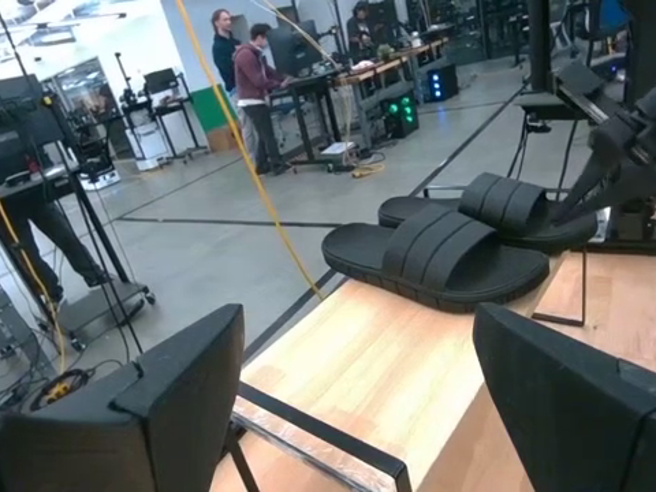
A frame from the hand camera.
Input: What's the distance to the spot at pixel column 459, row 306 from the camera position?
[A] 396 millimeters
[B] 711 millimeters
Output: [A]
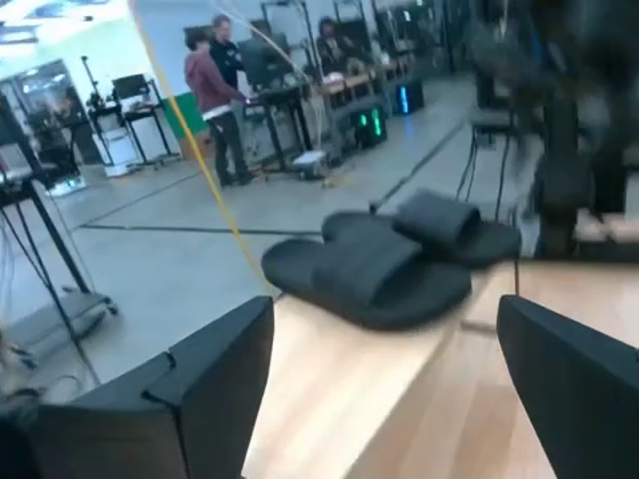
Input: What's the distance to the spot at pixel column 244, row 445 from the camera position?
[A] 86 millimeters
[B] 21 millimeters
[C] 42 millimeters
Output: [A]
